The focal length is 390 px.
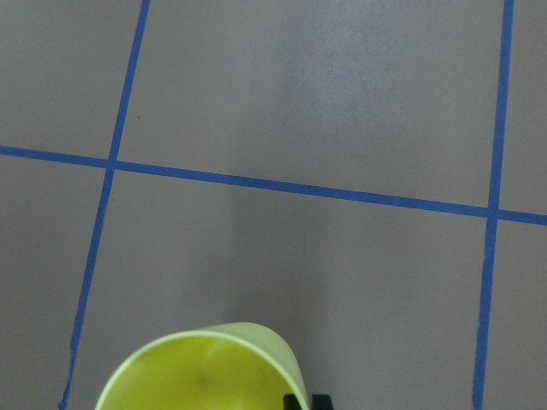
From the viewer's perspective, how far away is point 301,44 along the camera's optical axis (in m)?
0.43

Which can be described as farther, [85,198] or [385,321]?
[85,198]

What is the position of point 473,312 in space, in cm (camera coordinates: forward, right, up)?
(37.3, 19.0, -10.3)

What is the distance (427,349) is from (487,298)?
2.95 inches

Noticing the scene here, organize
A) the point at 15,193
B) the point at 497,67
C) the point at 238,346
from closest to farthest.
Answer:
the point at 238,346 → the point at 497,67 → the point at 15,193

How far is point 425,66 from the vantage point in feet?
1.34

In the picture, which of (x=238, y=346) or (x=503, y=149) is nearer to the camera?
(x=238, y=346)

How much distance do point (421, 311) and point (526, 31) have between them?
30.6cm

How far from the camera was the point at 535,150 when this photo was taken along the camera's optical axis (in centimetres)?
38.7

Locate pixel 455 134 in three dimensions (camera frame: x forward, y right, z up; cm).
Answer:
(39.7, 18.4, 7.0)

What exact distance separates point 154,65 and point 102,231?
0.19 m

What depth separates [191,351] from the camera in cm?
18.7

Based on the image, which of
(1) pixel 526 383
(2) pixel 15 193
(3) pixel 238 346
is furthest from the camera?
(2) pixel 15 193

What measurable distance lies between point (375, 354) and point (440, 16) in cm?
35.3

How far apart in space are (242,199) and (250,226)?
0.099 feet

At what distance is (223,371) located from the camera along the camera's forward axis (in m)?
0.22

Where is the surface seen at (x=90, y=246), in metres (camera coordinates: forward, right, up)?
(0.423, -0.197, -0.046)

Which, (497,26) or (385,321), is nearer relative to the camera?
(385,321)

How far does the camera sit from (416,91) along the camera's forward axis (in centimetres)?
40.7

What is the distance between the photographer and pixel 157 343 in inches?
5.92

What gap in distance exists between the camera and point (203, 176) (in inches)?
16.54

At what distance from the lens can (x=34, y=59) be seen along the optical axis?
0.46 m

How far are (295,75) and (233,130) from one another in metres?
0.09
